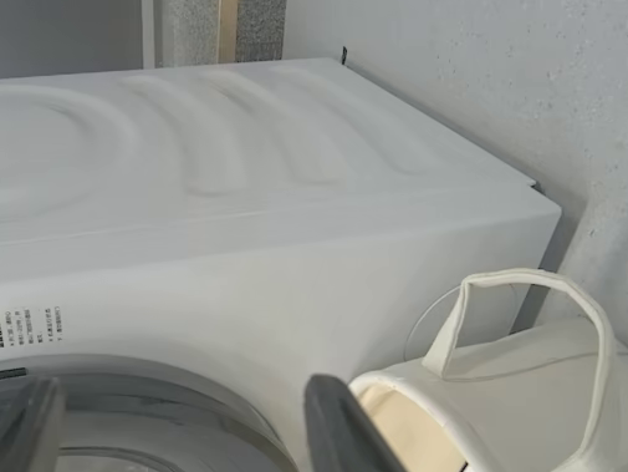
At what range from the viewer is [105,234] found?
0.429 meters

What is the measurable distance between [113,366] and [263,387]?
0.464ft

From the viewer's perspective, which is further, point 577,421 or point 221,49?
point 221,49

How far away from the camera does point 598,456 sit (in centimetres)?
34.8

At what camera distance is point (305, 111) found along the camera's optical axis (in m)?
0.686

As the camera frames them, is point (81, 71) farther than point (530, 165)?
Yes

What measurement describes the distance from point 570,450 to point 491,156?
0.992ft

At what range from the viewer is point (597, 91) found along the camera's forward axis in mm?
555

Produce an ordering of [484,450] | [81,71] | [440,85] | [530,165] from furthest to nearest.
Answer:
[81,71], [440,85], [530,165], [484,450]

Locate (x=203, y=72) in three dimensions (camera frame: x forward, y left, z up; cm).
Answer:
(77.1, 13.9, 20.1)

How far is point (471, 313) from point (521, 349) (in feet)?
0.241

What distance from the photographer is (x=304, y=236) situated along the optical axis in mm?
459

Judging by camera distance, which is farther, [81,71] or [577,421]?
[81,71]

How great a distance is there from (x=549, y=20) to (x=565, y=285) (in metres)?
0.291

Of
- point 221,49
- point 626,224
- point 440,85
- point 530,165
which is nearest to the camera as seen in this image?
point 626,224

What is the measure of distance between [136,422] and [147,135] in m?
0.292

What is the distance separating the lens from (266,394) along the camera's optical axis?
51.3 centimetres

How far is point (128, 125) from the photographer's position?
60.8cm

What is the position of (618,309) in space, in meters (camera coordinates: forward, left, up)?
(0.548, -0.242, -0.062)

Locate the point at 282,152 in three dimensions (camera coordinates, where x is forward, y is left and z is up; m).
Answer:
(0.585, 0.031, 0.076)

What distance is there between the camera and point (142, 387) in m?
0.411

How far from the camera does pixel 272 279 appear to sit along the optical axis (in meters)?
0.455

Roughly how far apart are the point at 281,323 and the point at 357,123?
273mm
